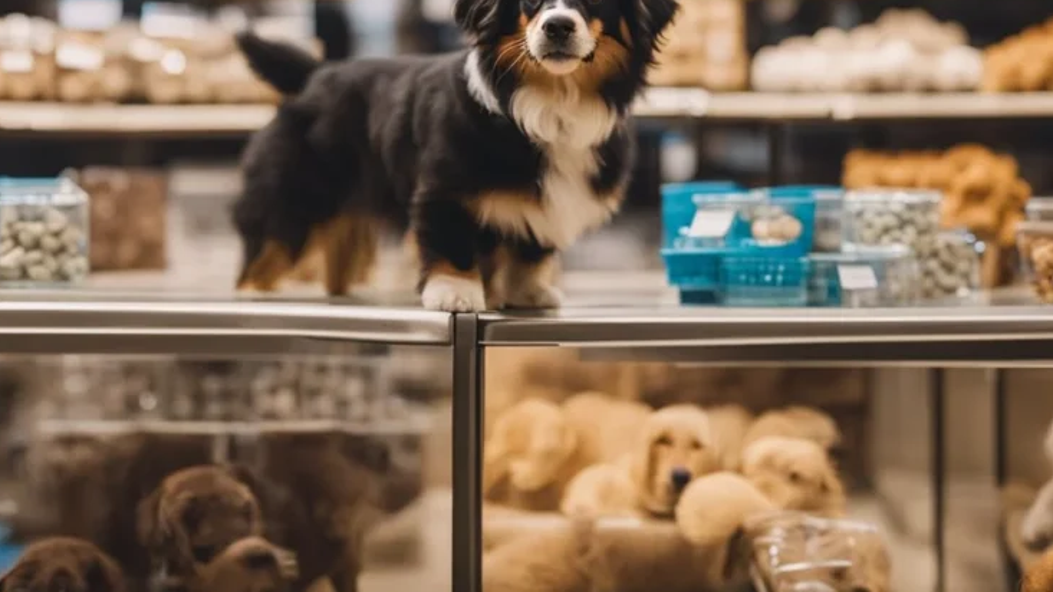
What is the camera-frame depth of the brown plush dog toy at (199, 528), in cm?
238.3
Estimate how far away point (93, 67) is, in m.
4.559
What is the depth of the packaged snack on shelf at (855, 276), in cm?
225.8
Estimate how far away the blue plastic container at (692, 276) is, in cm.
227.5
